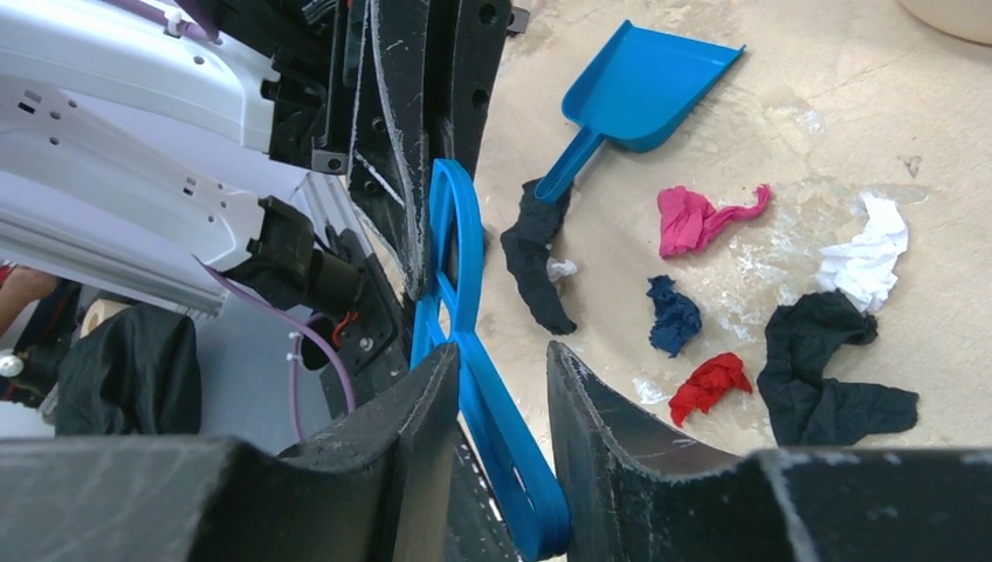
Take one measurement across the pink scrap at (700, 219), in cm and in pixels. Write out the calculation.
Real span ~ 5.8 cm
Endpoints: (662, 222), (753, 217)
Apparent span = sqrt((753 - 662)**2 + (222 - 217)**2) = 91 px
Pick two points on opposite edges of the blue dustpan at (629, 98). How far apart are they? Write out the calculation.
Real span ~ 18.1 cm
Endpoints: (542, 200), (682, 38)
Apparent span = sqrt((682 - 542)**2 + (200 - 38)**2) = 214 px
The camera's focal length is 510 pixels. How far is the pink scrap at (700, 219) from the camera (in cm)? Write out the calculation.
Distance from the camera = focal length * real span / apparent span = 510 * 5.8 / 91 = 32.5 cm
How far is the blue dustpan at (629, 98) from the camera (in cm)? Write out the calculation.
Distance from the camera = focal length * real span / apparent span = 510 * 18.1 / 214 = 43.1 cm
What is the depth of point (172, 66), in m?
0.284
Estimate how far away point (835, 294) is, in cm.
27.2
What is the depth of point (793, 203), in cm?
32.5
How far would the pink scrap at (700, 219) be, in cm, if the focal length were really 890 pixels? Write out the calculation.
Distance from the camera = focal length * real span / apparent span = 890 * 5.8 / 91 = 56.7 cm
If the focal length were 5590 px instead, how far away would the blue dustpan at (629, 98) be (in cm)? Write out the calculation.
Distance from the camera = focal length * real span / apparent span = 5590 * 18.1 / 214 = 472.8 cm
